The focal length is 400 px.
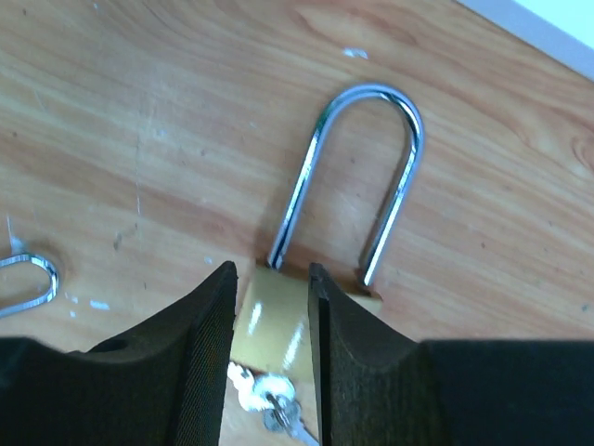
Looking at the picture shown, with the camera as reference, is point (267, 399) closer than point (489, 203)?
No

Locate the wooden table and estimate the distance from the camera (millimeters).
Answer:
[85, 111], 152 millimeters

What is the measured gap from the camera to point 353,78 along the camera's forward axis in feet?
0.504

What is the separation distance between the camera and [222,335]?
0.112m

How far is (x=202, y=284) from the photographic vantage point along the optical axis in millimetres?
117

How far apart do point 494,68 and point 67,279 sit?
19.7cm

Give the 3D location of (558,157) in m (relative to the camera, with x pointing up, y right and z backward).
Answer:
(0.027, 0.109, -0.167)

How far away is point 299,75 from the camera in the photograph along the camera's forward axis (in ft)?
0.499

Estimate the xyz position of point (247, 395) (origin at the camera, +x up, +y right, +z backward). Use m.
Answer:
(-0.084, -0.024, -0.194)

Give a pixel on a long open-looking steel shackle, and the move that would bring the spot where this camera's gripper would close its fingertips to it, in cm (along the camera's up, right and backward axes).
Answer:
(364,158), offset (4.5, 3.6, -1.4)

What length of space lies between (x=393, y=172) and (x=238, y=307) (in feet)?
0.296

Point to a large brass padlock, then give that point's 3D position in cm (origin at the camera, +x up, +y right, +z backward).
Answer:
(276, 321), at (-4.5, -1.0, -18.3)

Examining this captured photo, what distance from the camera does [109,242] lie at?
168 mm

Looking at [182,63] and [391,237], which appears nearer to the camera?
[182,63]

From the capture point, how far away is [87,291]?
174mm

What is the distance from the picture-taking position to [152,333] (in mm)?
82

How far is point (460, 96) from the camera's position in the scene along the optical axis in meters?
0.158

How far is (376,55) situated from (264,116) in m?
0.048

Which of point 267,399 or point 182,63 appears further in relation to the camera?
point 267,399

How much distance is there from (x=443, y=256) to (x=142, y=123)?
0.454ft
